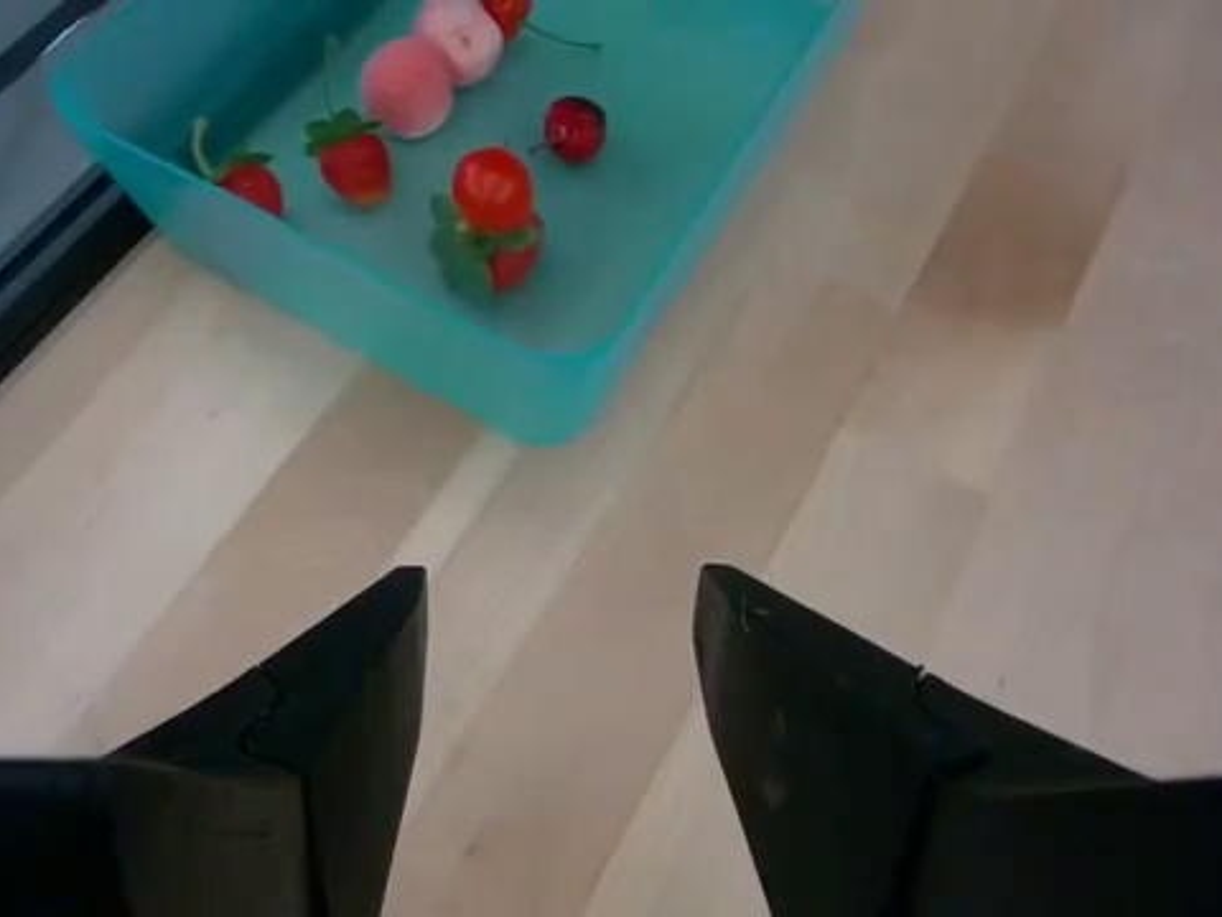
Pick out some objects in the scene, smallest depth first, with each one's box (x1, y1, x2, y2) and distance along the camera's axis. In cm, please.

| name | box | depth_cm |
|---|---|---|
| red strawberry | [430, 194, 545, 298] | 26.0 |
| red cherry | [489, 214, 545, 295] | 26.2 |
| red strawberry | [191, 117, 283, 217] | 27.0 |
| red cherry | [216, 163, 283, 217] | 27.1 |
| red strawberry | [306, 110, 392, 209] | 28.5 |
| pink peach | [359, 36, 453, 140] | 29.0 |
| red cherry | [542, 97, 606, 166] | 29.0 |
| teal plastic tray | [53, 0, 855, 443] | 31.4 |

